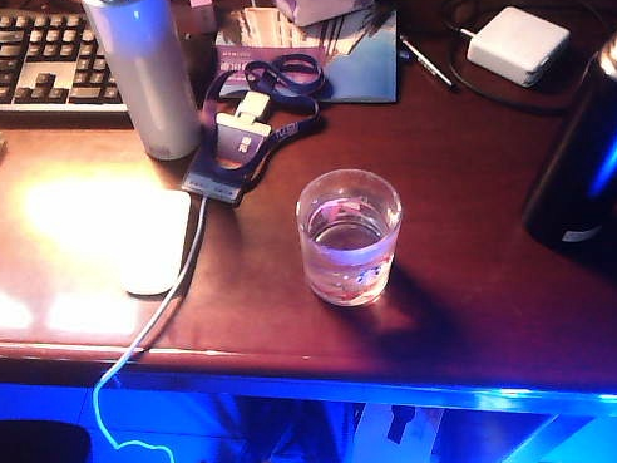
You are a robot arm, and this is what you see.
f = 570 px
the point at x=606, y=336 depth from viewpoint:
0.46 m
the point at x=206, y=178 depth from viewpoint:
0.56 m
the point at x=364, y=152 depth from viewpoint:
0.58 m
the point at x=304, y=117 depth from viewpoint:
0.61 m
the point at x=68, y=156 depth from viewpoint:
0.59 m
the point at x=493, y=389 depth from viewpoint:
0.45 m
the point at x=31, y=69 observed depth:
0.62 m
